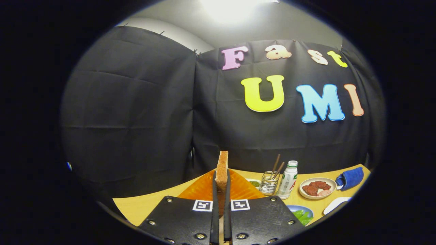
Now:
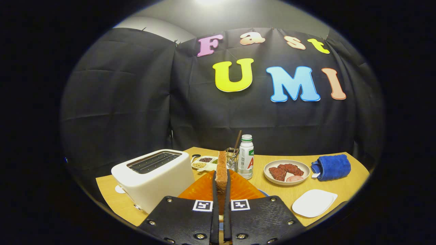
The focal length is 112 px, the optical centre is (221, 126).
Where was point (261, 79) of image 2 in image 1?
[291, 98]
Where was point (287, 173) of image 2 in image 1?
[318, 189]
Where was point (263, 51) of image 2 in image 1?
[291, 67]
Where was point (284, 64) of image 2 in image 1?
[312, 82]
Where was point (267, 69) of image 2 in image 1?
[297, 88]
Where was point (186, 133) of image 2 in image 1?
[211, 153]
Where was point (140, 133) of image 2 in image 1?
[161, 151]
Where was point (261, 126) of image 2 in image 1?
[293, 147]
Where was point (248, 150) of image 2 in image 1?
[293, 175]
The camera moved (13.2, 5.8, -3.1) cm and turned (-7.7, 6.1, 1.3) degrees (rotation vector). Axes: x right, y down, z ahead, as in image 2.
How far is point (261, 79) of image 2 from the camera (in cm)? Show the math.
In image 1: (291, 98)
Lens distortion: too large to triangulate
Estimated depth ≈ 65.4 cm
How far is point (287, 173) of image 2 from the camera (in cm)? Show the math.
In image 1: (318, 189)
Lens distortion: too large to triangulate
Estimated depth ≈ 37.1 cm
